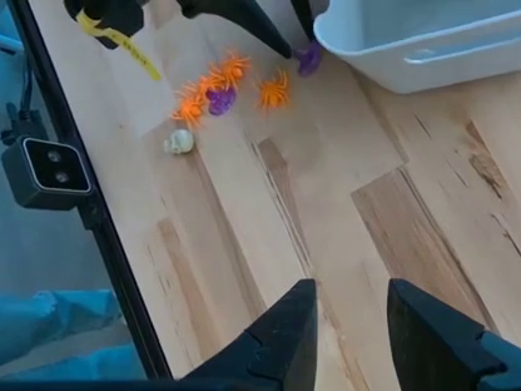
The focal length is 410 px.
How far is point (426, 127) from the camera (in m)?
0.256
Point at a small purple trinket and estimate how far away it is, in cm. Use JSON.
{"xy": [309, 57], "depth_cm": 28.0}
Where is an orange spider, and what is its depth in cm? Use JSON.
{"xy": [188, 113], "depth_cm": 30.4}
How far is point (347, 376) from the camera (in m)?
0.268
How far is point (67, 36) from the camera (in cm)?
34.7
